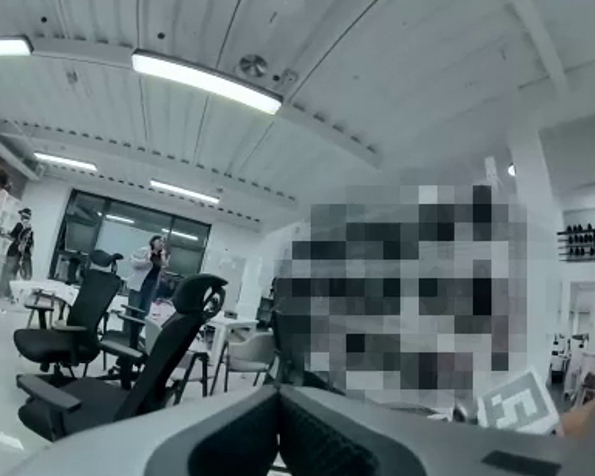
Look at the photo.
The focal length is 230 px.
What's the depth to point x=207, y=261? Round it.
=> 15 feet.
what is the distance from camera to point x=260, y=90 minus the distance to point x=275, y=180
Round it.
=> -7 feet.
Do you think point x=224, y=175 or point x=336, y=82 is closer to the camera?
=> Point x=336, y=82.
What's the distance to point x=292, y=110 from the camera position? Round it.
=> 7 feet.
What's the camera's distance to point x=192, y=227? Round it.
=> 15 feet.
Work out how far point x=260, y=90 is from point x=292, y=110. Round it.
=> 2 feet.
